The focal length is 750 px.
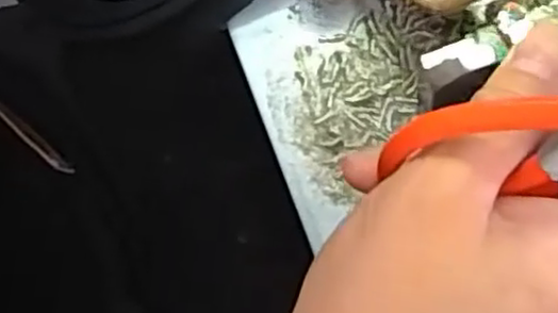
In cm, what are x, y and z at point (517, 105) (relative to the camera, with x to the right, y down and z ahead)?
(4.8, -1.0, 14.7)

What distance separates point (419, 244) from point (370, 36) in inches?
3.74

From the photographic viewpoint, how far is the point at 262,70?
0.240m

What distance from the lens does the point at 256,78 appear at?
0.240m

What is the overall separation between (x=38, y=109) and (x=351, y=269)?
312 millimetres

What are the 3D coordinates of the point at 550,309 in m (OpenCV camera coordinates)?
(0.056, 0.032, 0.150)

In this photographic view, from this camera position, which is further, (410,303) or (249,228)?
(249,228)

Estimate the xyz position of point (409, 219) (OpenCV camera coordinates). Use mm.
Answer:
(28, 14, 162)

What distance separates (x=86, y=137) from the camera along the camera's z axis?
0.440 meters

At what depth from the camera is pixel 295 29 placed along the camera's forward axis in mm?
241

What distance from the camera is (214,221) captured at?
440 mm

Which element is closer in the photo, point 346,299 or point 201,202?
point 346,299

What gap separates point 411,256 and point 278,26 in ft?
0.353

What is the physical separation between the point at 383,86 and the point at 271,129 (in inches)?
1.47

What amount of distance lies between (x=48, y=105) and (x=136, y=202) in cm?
7.2

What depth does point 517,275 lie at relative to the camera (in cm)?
15.1

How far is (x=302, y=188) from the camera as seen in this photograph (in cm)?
23.3

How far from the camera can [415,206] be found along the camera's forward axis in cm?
16.2

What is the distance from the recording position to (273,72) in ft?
0.784
